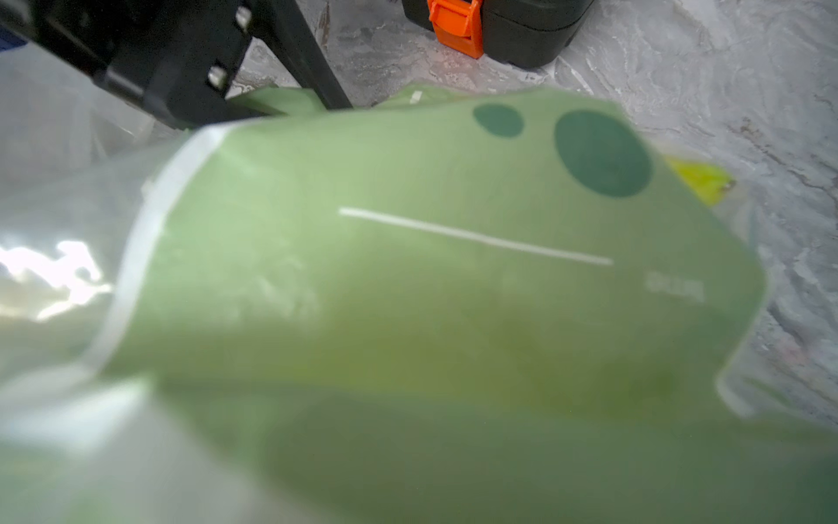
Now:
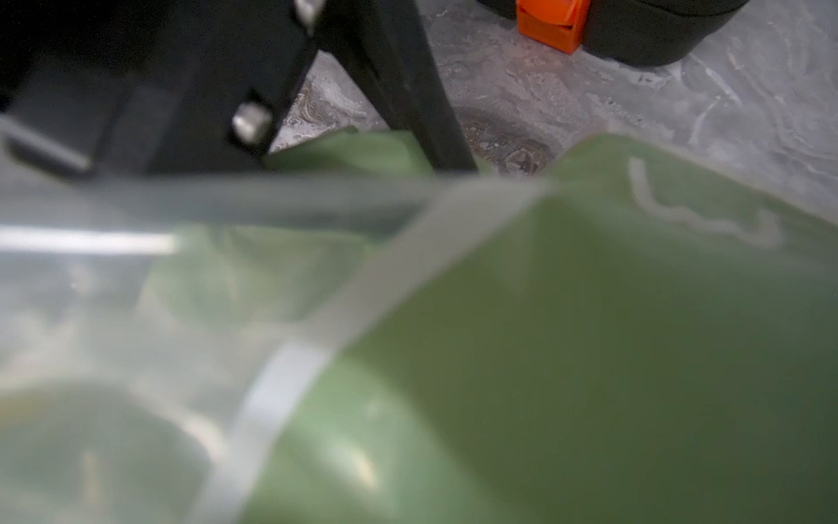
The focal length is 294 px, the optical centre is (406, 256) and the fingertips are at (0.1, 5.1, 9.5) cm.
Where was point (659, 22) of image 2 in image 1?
[525, 34]
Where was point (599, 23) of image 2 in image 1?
[490, 35]
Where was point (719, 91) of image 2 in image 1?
[579, 86]
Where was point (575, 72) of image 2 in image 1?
[480, 72]
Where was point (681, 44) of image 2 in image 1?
[544, 51]
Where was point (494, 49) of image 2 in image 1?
[421, 55]
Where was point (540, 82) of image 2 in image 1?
[455, 80]
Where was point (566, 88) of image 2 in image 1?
[474, 84]
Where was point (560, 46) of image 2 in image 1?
[468, 52]
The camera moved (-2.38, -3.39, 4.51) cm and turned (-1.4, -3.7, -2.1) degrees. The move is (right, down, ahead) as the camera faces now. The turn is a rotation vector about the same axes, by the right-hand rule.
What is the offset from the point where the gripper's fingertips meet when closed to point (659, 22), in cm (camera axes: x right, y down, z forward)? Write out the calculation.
Same point in image 1: (525, 34)
Lens distortion: small
Corrected for the turn = (525, 34) rotated by (1.4, 3.7, 2.1) degrees = (559, 21)
Shift in x = 559 - 659 = -100 px
Pixels from centre = 559 - 406 = 153 px
Depth = (focal length · move right - pixels from centre · move ahead) / shift = (294 · (-2.38) - 153 · 4.51) / (-100) = (-699.72 - 690.03) / (-100) = -1389.75 / (-100) = 13.9 cm
Right of the camera ≈ 12.1 cm
Down from the camera ≈ -10.4 cm
From the fingertips = (right, down, depth) - fingertips = (12.1, -10.4, 13.9) - (0.1, 5.1, 9.5) = (12.0, -15.5, 4.4) cm
Between the fingers? no
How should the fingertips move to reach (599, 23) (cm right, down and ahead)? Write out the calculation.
Same point in image 1: (490, 35)
Lens distortion: small
Corrected for the turn = (490, 35) rotated by (1.4, 3.7, 2.1) degrees = (521, 22)
Shift in x = 521 - 599 = -78 px
Pixels from centre = 521 - 406 = 115 px
Depth = (focal length · move right - pixels from centre · move ahead) / shift = (294 · (-2.38) - 115 · 4.51) / (-78) = (-699.72 - 518.65) / (-78) = -1218.37 / (-78) = 15.6 cm
Right of the camera ≈ 10.3 cm
Down from the camera ≈ -11.6 cm
From the fingertips = (right, down, depth) - fingertips = (10.3, -11.6, 15.6) - (0.1, 5.1, 9.5) = (10.2, -16.7, 6.1) cm
Between the fingers? no
